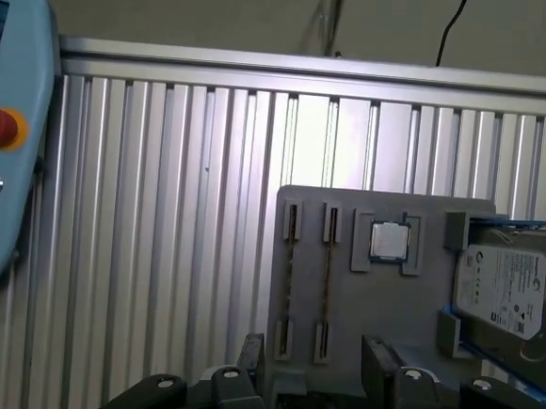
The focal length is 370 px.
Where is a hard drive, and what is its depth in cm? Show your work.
Pixel: (519, 287)
Opposite edges: (520, 228), (520, 377)
Span in the image = 377 - 228 = 149 px
Actual span ≈ 10.1 cm
Distance from the camera = focal length · actual span / span in the image = 370 · 10.1 / 149 = 25.1 cm
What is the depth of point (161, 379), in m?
0.104
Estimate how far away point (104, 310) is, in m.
0.361
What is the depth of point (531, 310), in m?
0.241
